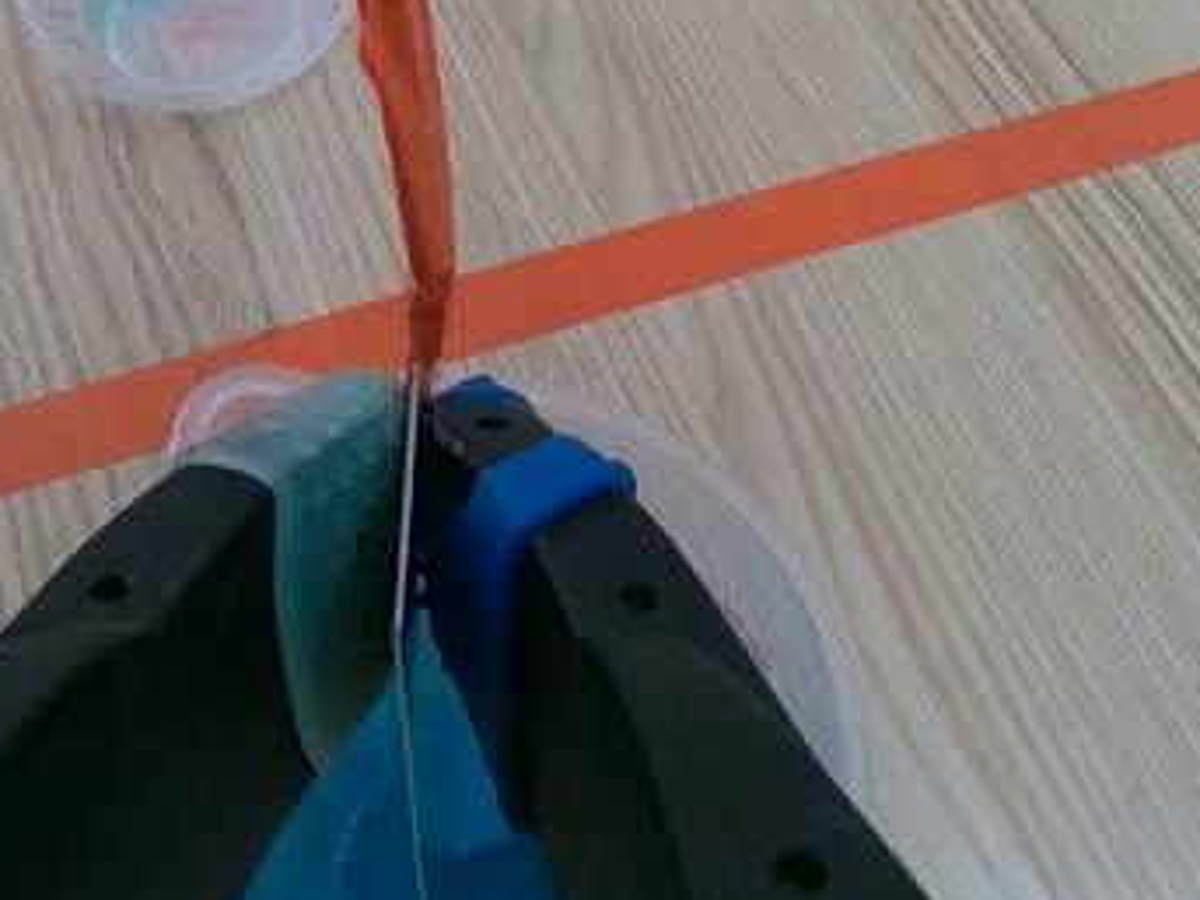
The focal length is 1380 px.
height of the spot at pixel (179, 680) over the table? 151 millimetres.
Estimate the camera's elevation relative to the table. 237 millimetres.
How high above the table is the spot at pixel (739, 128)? 0 millimetres.
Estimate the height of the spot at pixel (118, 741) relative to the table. 155 millimetres.
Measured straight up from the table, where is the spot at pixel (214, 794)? 141 millimetres.
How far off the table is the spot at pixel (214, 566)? 151 millimetres.
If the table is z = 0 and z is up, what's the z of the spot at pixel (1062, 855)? 0 millimetres.
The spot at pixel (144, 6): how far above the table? 39 millimetres.
